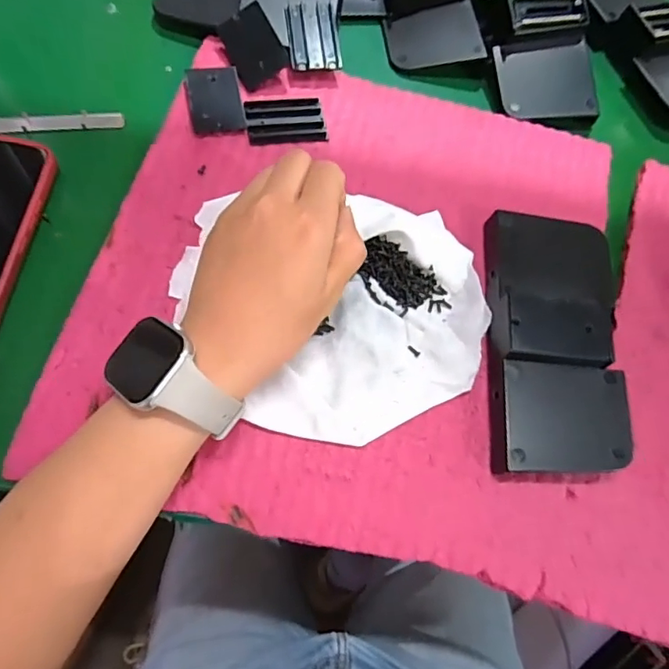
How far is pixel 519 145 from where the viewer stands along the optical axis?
1.301ft

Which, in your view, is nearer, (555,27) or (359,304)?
(359,304)

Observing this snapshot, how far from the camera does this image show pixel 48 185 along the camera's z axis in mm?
335

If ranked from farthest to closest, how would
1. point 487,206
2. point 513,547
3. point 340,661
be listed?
point 340,661, point 487,206, point 513,547

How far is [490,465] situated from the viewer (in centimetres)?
30.2

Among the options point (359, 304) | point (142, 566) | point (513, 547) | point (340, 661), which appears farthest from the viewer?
point (142, 566)

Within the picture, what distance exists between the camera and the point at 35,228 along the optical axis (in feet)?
1.066

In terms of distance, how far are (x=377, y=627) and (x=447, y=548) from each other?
0.289 meters

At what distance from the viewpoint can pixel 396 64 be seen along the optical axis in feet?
1.376

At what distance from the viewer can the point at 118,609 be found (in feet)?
3.077

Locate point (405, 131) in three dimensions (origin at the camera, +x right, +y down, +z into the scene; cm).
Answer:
(5.0, -14.5, 38.9)

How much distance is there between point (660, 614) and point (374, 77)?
39.9 cm

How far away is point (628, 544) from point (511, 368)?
11.7cm

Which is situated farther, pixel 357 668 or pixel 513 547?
pixel 357 668

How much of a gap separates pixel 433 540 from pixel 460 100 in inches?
12.42

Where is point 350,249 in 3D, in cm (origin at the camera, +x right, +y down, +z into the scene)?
(0.7, -4.4, 27.7)

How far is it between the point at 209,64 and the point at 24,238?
184mm

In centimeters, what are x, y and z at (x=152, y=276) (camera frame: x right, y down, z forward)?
(-11.2, -3.5, 32.1)

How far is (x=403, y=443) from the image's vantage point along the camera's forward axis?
0.301 m

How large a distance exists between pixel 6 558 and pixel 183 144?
26.3 cm

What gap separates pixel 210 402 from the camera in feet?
0.799

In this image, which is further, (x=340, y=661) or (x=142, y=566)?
(x=142, y=566)

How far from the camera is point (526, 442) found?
29.4 centimetres
